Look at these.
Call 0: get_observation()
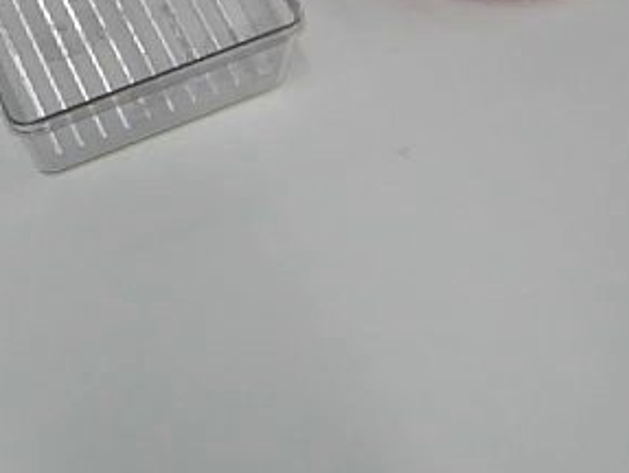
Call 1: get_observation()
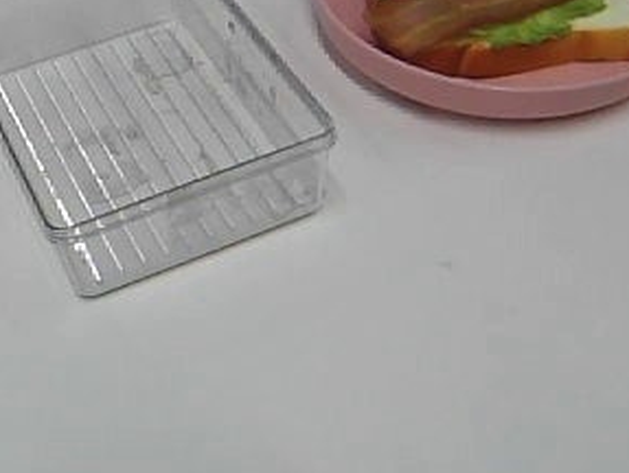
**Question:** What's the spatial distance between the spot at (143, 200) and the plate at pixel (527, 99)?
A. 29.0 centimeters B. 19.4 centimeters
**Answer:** B.

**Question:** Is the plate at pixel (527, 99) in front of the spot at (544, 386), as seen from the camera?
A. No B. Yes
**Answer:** A.

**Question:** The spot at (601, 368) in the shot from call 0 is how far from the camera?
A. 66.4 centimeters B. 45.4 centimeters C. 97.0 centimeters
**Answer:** B.

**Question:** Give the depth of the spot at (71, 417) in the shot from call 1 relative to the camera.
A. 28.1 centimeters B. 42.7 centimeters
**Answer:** B.

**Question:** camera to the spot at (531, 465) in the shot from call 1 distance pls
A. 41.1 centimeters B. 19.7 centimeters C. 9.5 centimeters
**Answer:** A.

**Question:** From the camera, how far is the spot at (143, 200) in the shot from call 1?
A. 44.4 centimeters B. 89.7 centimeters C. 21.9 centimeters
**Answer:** A.

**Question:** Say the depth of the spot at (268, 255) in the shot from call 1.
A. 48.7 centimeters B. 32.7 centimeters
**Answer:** A.

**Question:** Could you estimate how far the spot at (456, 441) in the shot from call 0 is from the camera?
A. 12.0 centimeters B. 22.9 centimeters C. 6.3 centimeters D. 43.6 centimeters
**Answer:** D.

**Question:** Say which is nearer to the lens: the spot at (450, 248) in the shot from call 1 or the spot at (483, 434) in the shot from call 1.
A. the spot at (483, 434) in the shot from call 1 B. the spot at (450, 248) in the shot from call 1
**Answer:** A.

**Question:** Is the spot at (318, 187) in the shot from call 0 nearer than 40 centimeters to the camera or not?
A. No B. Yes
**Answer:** A.

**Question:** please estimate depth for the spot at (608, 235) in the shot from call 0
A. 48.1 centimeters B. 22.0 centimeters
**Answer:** A.

